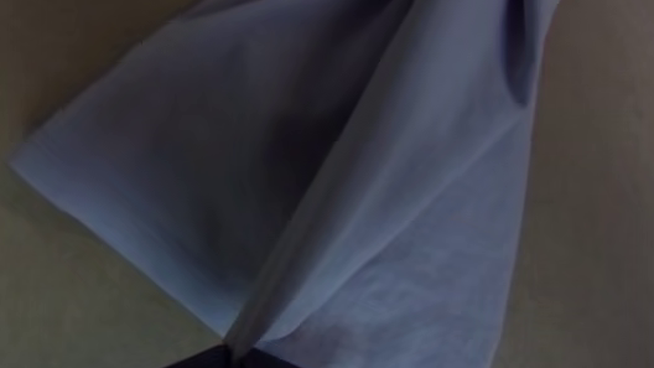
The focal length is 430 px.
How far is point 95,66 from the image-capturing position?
17.3 centimetres

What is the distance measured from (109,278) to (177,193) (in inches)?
1.77

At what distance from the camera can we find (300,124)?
0.565 feet

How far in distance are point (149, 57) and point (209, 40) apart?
0.027 m

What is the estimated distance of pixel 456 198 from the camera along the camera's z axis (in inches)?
7.08

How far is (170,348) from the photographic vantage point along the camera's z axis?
0.151 m

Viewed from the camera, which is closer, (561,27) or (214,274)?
(214,274)

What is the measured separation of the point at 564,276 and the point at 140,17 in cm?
24.1

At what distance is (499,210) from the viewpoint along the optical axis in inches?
7.28

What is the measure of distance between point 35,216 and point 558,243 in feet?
0.803

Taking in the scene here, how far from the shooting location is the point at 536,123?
0.672ft

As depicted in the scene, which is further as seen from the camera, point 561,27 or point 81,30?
point 561,27

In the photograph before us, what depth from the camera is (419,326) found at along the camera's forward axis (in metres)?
0.166

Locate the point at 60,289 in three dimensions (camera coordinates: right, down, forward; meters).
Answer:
(-0.109, 0.042, 0.148)

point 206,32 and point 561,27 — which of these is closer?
point 206,32

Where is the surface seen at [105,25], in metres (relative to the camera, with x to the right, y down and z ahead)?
(-0.103, -0.082, 0.180)

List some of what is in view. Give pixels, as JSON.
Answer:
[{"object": "shirt", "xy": [395, 188]}]

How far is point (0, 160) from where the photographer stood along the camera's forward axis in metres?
0.155
